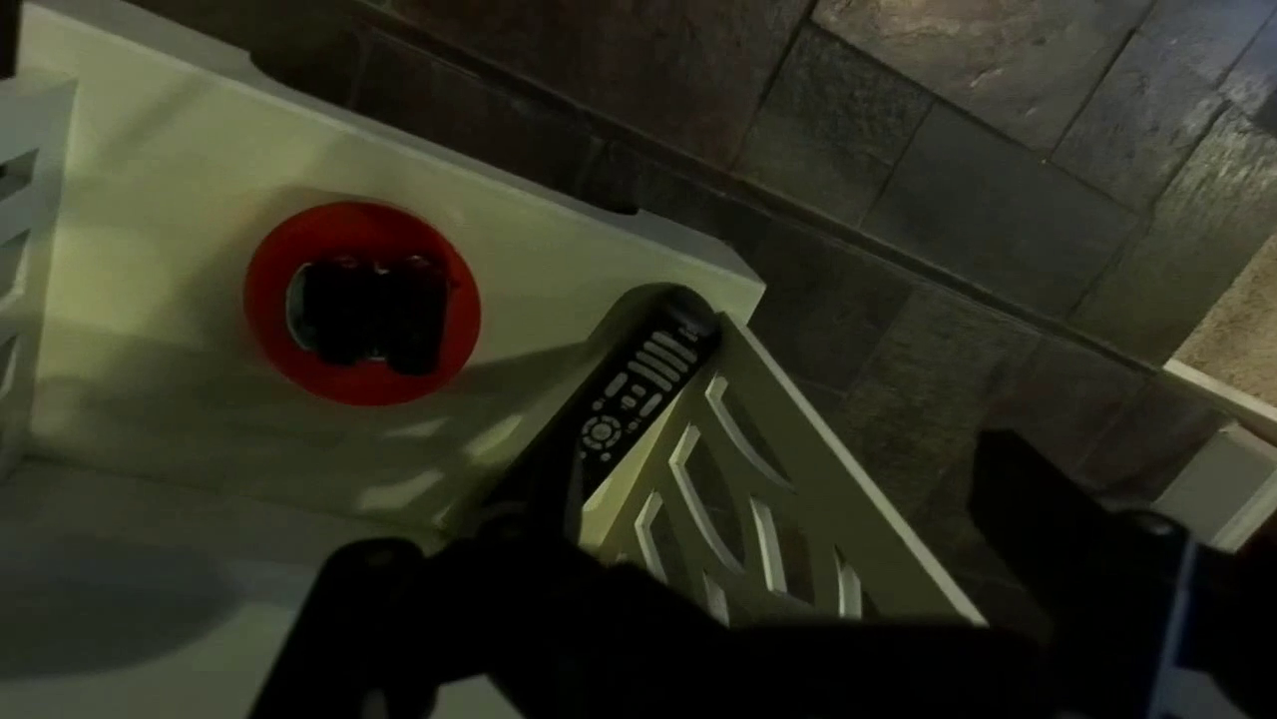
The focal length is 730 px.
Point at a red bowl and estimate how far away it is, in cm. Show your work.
Position in the image: (267, 299)
Edges: (336, 400), (389, 207)
Apparent size = √((389 - 336)² + (400 - 207)²) = 200 px
Actual size ≈ 11.5 cm
Distance = focal length · actual size / apparent size = 730 · 11.5 / 200 = 42.0 cm
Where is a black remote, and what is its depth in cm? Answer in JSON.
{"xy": [634, 388], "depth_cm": 47.6}
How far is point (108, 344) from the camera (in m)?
0.409
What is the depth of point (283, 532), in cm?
46.9
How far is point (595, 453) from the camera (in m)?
0.494
